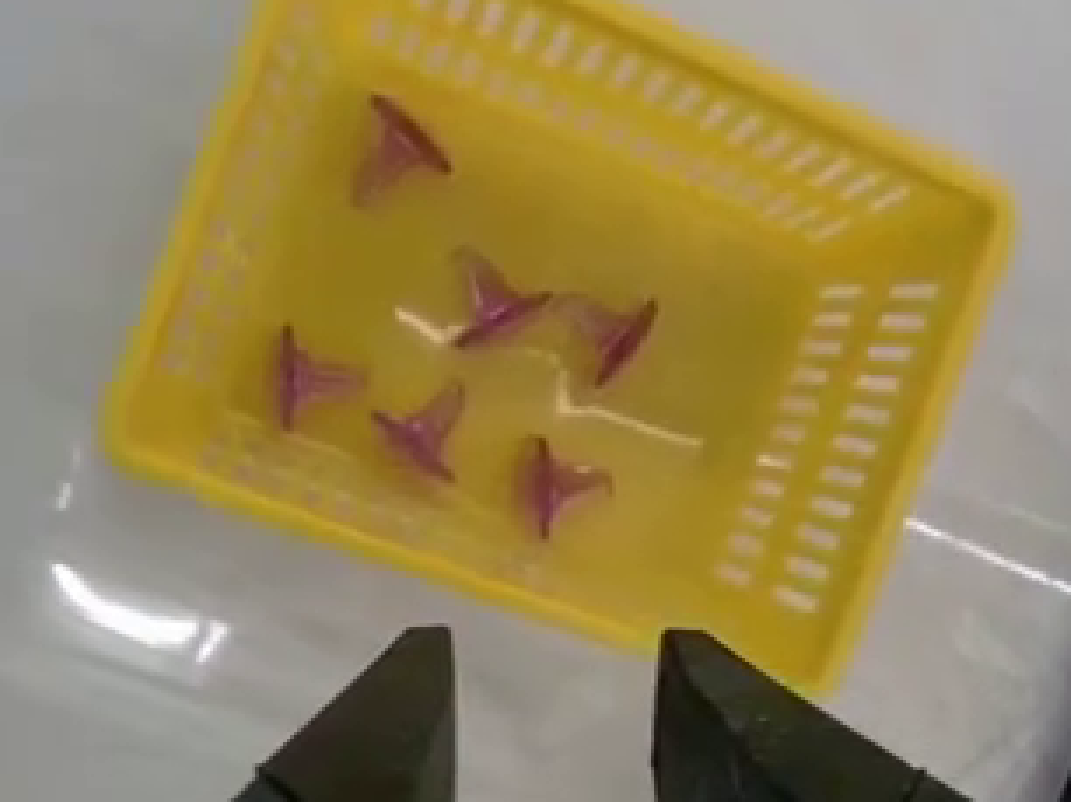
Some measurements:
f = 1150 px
Question: Can you estimate how wide the yellow tray actually is in centimeters?
Answer: about 15.2 cm

Question: What's the range from the camera to the yellow tray in centimeters?
Answer: about 26.6 cm

